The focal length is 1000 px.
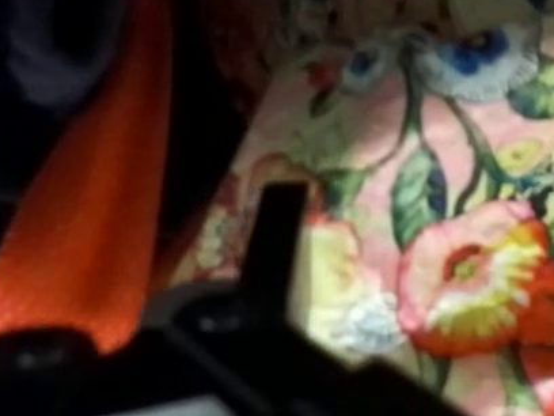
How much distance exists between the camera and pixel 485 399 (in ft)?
0.551

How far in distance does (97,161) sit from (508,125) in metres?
0.083

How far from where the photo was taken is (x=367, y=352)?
17.1cm

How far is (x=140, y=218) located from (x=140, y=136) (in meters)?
0.017

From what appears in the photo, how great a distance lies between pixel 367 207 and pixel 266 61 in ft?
0.255

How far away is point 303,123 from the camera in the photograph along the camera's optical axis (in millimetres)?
179

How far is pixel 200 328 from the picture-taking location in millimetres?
115

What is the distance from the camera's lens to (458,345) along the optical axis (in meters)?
0.169

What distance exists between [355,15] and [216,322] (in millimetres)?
116

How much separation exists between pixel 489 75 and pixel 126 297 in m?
0.079

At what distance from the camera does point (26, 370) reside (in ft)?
0.354

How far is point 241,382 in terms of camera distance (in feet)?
0.349

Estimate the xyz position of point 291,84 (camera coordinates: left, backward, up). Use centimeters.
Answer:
(-0.3, -19.0, 2.4)

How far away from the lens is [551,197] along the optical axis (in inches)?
6.34

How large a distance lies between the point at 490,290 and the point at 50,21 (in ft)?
0.285

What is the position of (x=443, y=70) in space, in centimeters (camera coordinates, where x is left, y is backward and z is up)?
(-2.8, -16.5, 2.3)

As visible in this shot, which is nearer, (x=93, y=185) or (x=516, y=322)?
(x=516, y=322)

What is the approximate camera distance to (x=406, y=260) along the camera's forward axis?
166 millimetres

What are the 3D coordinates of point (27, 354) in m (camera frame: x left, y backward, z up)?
(0.026, -0.110, -0.015)
